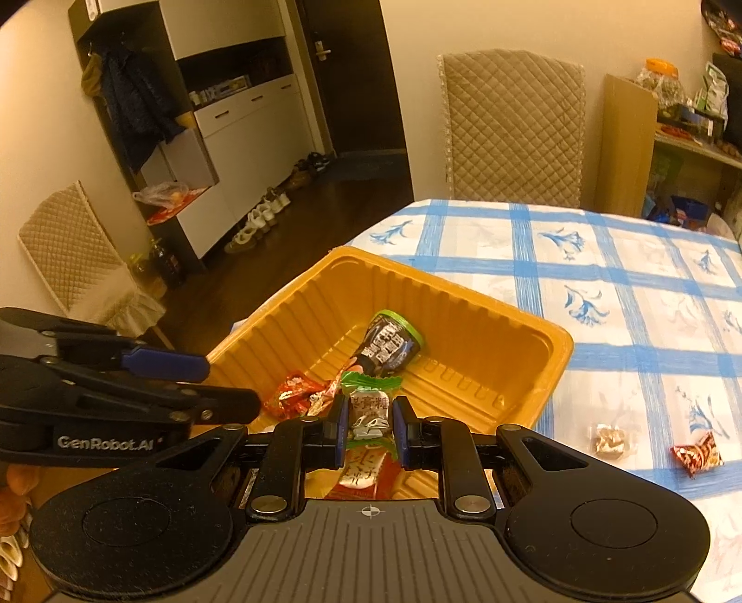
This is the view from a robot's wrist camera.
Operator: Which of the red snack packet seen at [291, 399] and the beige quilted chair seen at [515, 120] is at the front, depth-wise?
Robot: The red snack packet is nearer the lens.
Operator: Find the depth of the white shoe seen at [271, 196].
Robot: 223.4 centimetres from the camera.
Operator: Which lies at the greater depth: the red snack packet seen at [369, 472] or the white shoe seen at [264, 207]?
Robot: The white shoe is deeper.
